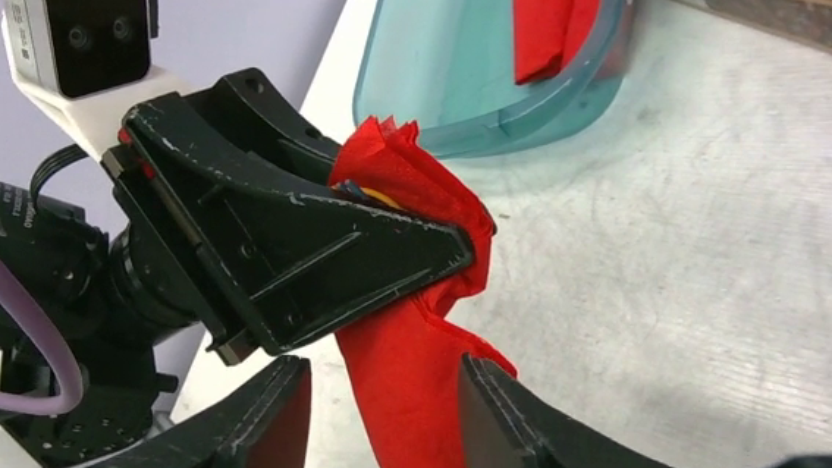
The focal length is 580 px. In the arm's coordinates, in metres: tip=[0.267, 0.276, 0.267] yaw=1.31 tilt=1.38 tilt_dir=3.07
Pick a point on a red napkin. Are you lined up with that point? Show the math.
Red napkin: at (402, 352)
Where the gripper would land if lowered vertically: (702, 467)
Error right in the picture ≈ -0.023 m
Error up in the picture ≈ 0.017 m
Picture right, in the arm's axes = (cos(yaw), sin(yaw)) = (cos(1.31), sin(1.31)) = (0.258, 0.966)
Picture up, in the arm's axes = (-sin(yaw), cos(yaw)) = (-0.966, 0.258)
Move = error right × picture right + error up × picture up = -0.023 × (0.258, 0.966) + 0.017 × (-0.966, 0.258) = (-0.022, -0.018) m
New position = tip + move = (0.267, 0.276) + (-0.022, -0.018) = (0.245, 0.258) m
Distance to move = √((-0.022)² + (-0.018)²) = 0.028 m
Lined up (within 0.02 m)? 0.028 ≥ 0.02, so no
